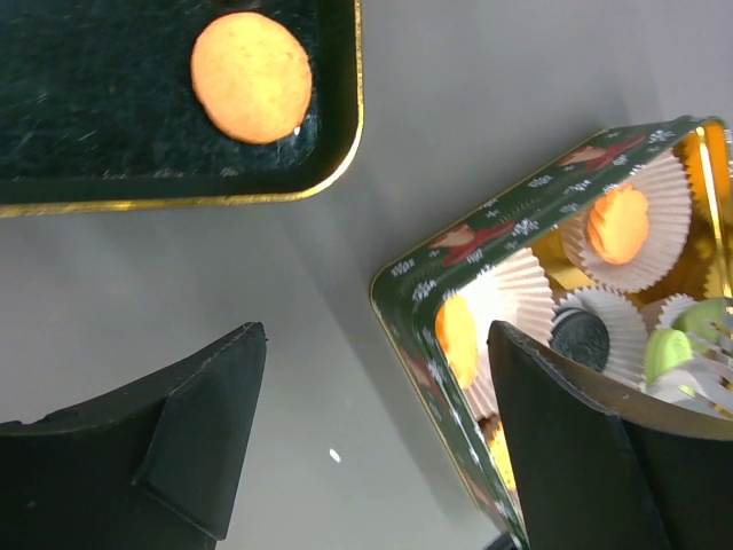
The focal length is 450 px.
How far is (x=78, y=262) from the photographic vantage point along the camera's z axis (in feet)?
0.51

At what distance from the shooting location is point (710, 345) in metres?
0.21

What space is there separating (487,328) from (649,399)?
12.3 cm

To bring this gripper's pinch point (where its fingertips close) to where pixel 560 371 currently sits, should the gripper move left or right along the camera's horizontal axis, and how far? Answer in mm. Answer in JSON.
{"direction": "right", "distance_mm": 41}

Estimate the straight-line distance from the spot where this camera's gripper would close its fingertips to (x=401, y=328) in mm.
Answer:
37

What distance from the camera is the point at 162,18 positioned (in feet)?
0.49

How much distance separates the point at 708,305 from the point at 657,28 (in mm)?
152

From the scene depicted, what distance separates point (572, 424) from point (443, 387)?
0.303 ft

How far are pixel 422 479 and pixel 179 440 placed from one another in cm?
18.1

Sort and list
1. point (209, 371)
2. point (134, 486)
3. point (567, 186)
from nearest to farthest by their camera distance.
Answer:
point (134, 486) → point (209, 371) → point (567, 186)

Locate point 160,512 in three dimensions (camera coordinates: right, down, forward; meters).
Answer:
(-0.038, 0.042, 0.079)

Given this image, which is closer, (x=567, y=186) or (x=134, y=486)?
(x=134, y=486)

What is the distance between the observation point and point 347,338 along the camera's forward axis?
0.20m

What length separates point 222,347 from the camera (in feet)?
0.38

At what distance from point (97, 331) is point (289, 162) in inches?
3.75

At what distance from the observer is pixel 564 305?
0.737 feet

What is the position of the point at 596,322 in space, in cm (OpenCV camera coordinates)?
(12.0, 2.5, 23.9)

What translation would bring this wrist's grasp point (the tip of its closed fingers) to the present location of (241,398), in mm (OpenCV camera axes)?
(-37, 15, -26)

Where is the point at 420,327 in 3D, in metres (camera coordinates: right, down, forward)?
(0.018, 0.019, 0.164)

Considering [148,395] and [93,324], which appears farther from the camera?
[93,324]

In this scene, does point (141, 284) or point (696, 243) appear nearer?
point (141, 284)

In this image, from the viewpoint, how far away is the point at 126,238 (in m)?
0.16

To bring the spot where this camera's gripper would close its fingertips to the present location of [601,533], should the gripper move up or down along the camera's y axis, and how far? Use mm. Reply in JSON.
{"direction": "down", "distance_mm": 25}

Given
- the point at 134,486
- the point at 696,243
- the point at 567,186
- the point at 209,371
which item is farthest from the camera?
the point at 696,243

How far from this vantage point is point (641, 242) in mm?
237

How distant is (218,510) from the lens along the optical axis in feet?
0.35

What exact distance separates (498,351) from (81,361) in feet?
0.49
